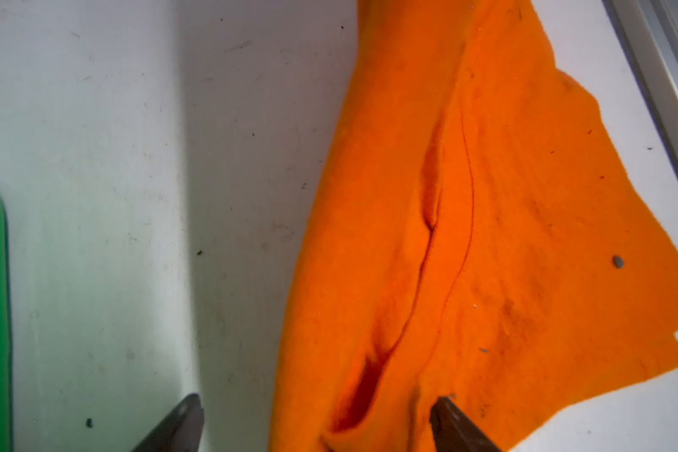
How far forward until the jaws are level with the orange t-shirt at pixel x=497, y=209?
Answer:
Looks like 64 mm.
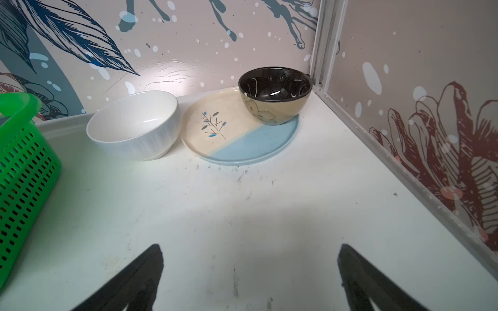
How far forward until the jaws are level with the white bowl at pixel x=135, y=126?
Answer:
Looks like 221 mm.
